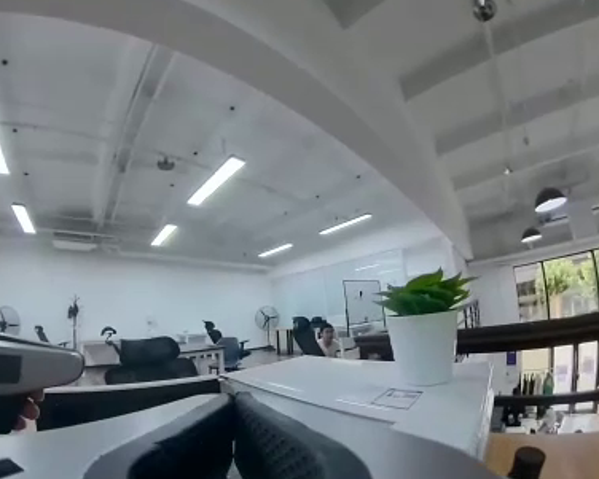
- Check which of the spot at pixel (300, 171) and the spot at pixel (97, 107) is farther from the camera.
= spot at pixel (300, 171)
- what is distance of the spot at pixel (21, 260) to the camera
(Unit: metres) Leave out the unit.
= 3.25
- How far off is the spot at pixel (360, 339) from whoever took this picture (metres)? Leave out the unit.
= 1.00
- Length of the straight line joining the spot at pixel (66, 255) and the spot at pixel (145, 295) (metres)? Leave out the unit.
= 2.34
- Range to the spot at pixel (145, 295) (metres)? Leave out the unit.
= 5.21
